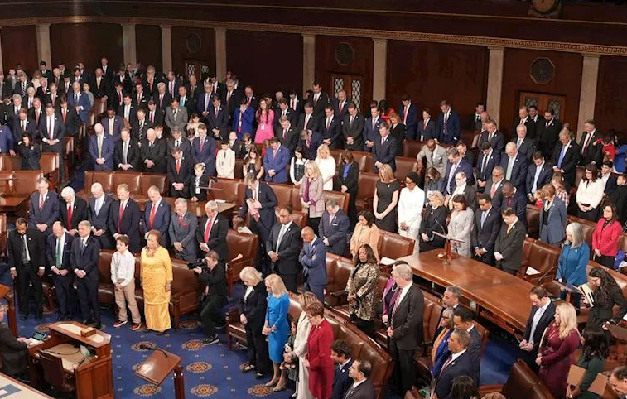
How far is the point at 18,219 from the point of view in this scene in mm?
12056

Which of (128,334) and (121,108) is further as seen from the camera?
(121,108)

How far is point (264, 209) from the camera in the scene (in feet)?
43.9

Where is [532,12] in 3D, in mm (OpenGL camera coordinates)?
(4220, 3603, -17764)

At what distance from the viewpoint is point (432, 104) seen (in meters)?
20.4

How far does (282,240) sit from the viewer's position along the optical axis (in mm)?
12037

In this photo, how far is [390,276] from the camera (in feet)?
35.2

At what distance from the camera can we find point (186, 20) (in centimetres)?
2401

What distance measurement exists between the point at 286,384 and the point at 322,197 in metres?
3.89

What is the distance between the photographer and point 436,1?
19.2m

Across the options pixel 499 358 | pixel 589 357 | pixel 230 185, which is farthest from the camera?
pixel 230 185

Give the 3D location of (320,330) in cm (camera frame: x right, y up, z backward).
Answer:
(6, -129, -890)

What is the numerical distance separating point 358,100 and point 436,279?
10994 mm

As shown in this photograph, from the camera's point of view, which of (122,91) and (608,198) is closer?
(608,198)

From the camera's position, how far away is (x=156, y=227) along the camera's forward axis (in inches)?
504

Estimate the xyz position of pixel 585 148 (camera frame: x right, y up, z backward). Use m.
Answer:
(4.60, 0.86, -15.50)

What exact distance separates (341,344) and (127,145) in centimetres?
918

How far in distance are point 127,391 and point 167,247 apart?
115 inches

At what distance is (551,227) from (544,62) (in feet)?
23.6

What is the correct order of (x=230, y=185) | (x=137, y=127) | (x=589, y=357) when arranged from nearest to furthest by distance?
(x=589, y=357)
(x=230, y=185)
(x=137, y=127)

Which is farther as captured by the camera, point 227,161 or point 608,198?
point 227,161

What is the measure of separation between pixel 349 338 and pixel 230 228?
15.6 ft

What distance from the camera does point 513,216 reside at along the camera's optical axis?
1141 centimetres
